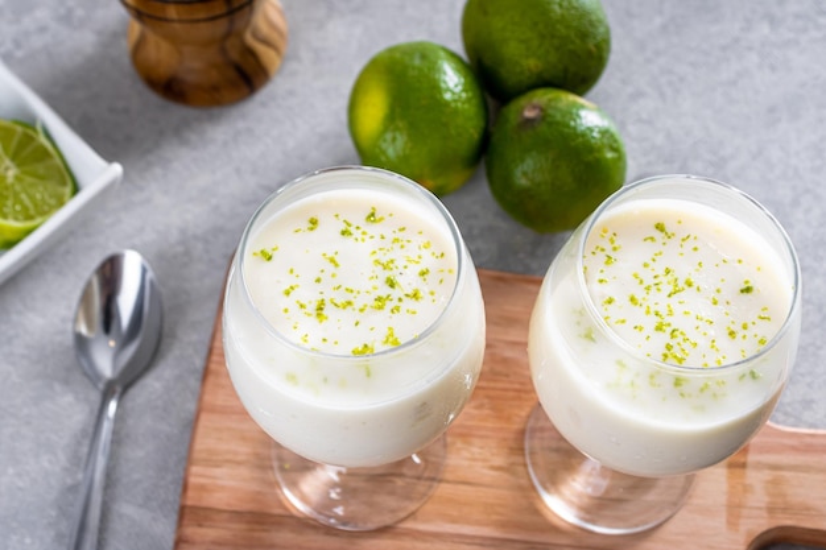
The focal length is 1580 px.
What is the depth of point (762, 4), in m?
0.696
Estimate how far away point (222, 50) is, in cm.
65.0
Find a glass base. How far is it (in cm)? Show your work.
Location: (359, 487)
Edge pixels: (281, 491), (438, 483)
Span in pixels = sqrt((438 - 281)^2 + (491 - 483)^2) = 157 px
Actual span ≈ 5.6 cm
Depth = focal length * actual span / span in pixels = 1580 * 5.6 / 157 = 56.4 cm
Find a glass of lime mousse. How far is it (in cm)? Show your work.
Location: (355, 340)
Edge pixels: (347, 166), (360, 528)
Span in pixels = sqrt((360 - 347)^2 + (528 - 166)^2) = 362 px
Actual span ≈ 11.2 cm
Depth = focal length * actual span / span in pixels = 1580 * 11.2 / 362 = 48.9 cm
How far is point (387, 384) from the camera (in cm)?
47.0
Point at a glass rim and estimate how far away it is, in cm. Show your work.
Location: (387, 176)
Edge pixels: (236, 268), (463, 255)
Span in pixels = sqrt((463 - 236)^2 + (268 - 255)^2) = 227 px
Actual span ≈ 7.1 cm
Depth = focal length * actual span / span in pixels = 1580 * 7.1 / 227 = 49.4 cm
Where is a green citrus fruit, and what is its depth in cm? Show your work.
Location: (420, 115)
Edge pixels: (378, 53), (465, 181)
Span in pixels = sqrt((465 - 378)^2 + (181 - 53)^2) = 155 px
Actual span ≈ 5.8 cm
Depth = focal length * actual span / span in pixels = 1580 * 5.8 / 155 = 59.1 cm
